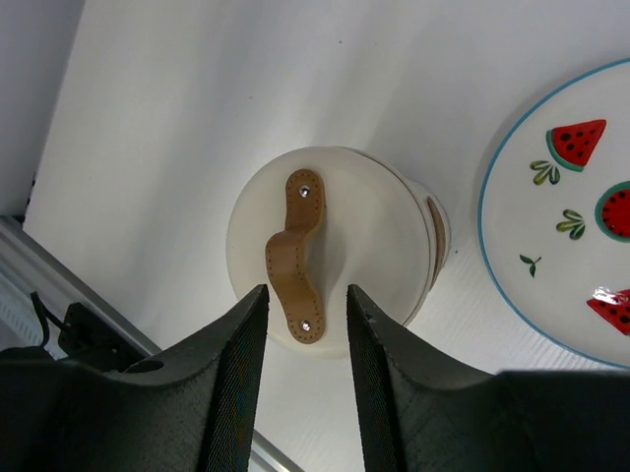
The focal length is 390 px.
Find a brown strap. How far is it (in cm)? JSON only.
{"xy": [287, 272], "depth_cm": 16.2}
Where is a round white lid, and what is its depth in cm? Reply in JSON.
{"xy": [370, 243], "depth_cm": 17.0}
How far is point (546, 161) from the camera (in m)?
0.28
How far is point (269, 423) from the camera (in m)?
0.40
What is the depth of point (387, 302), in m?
0.17
